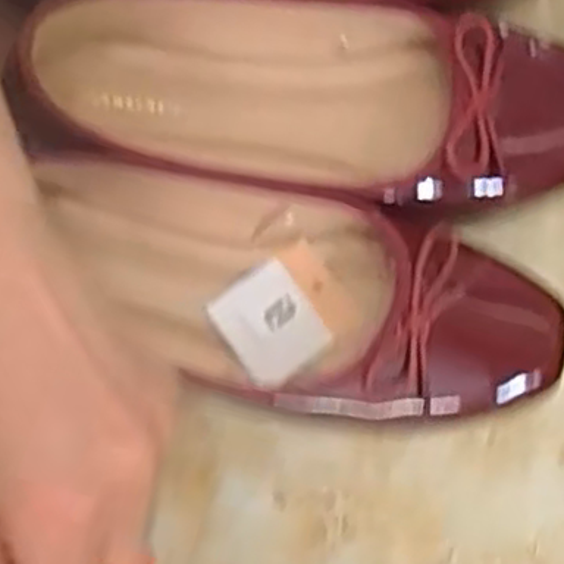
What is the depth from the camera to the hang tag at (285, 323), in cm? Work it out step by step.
Opposite edges: (234, 354), (334, 279)
True size parallel to the image plane ≈ 5.2 cm
Apparent size = √((334 - 234)² + (354 - 279)²) = 125 px
Focal length ≈ 960 px
Depth = focal length × true size / apparent size = 960 × 5.2 / 125 = 39.9 cm
